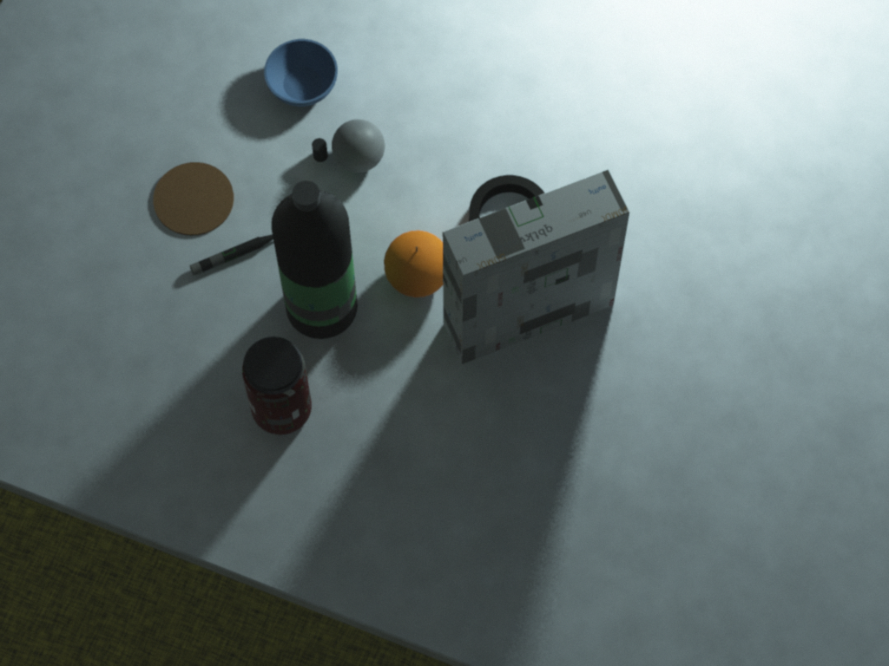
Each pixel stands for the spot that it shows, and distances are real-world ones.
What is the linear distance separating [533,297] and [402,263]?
0.580 feet

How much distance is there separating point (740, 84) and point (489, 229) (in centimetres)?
53.4

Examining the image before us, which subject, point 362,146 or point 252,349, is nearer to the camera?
point 252,349

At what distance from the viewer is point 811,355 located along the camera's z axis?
8.605 feet

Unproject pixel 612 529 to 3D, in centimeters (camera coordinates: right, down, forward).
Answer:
(19.7, 23.1, 253.8)

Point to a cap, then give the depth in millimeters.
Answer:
[319,150], 2699 millimeters

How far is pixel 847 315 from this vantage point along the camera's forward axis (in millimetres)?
2643

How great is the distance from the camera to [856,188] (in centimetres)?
271.0

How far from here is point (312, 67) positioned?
2774mm

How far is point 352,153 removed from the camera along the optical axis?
8.752 ft

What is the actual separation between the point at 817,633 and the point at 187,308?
2.783ft

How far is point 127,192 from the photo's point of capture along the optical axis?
8.893ft

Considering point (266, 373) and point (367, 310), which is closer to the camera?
point (266, 373)

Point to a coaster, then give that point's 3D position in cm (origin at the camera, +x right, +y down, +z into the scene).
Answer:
(193, 199), at (-31.4, -16.8, 270.3)

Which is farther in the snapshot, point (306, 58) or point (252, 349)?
point (306, 58)

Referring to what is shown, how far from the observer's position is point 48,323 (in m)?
2.643

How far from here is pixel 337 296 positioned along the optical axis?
8.311 ft

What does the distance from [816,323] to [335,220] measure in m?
0.629

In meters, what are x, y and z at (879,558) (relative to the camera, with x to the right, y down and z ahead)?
(0.508, 0.264, 2.524)
